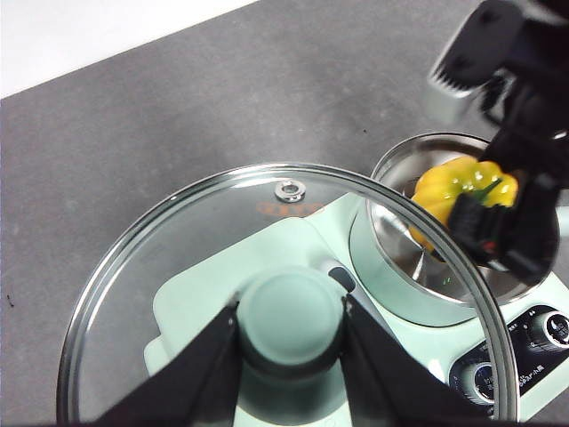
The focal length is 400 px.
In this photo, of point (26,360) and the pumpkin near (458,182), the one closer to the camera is the pumpkin near (458,182).
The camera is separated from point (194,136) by 52.0 centimeters.
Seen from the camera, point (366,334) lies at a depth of 9.5 centimeters.
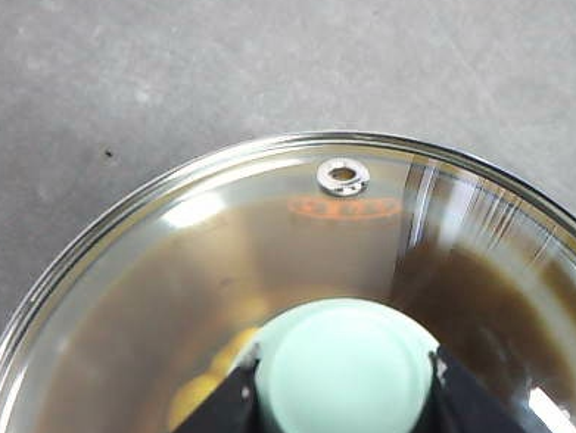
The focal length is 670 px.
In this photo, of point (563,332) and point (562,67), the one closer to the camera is point (563,332).
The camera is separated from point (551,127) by 35.3 centimeters.
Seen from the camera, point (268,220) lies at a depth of 17.1 centimeters.
